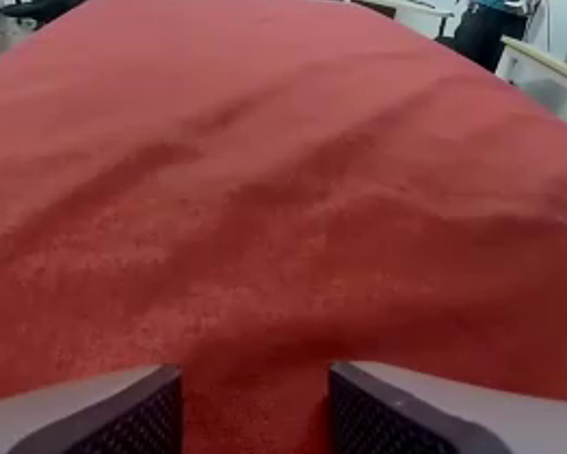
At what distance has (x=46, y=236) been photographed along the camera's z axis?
0.139 m

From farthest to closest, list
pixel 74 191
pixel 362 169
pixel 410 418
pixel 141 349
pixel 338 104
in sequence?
pixel 338 104, pixel 362 169, pixel 74 191, pixel 141 349, pixel 410 418

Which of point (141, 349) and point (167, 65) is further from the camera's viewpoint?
point (167, 65)

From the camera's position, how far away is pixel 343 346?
0.129 meters

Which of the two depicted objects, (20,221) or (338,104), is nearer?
(20,221)

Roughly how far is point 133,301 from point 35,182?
0.106 metres

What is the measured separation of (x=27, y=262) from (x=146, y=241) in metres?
0.058

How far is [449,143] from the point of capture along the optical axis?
262 millimetres

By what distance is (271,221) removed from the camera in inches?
6.75

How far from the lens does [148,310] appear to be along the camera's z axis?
12.6cm

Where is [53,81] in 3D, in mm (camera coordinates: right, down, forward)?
(-227, -141, 258)

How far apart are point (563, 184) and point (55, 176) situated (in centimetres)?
40.0

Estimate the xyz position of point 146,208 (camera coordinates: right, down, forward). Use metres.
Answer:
(-0.073, -0.009, 0.164)

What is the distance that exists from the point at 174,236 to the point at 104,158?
82 mm

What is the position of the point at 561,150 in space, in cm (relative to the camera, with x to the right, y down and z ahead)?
(31.2, -7.8, 30.0)

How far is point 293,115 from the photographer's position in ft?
0.843

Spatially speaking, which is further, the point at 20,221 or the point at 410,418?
the point at 20,221

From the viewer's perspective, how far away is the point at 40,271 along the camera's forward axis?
0.126 m

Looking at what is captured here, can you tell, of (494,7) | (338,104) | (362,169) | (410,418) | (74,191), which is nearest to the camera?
(410,418)

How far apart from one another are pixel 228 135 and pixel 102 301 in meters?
0.144

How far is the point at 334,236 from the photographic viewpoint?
0.170 m

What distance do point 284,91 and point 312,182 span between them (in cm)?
13.4

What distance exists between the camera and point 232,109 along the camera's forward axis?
0.253m
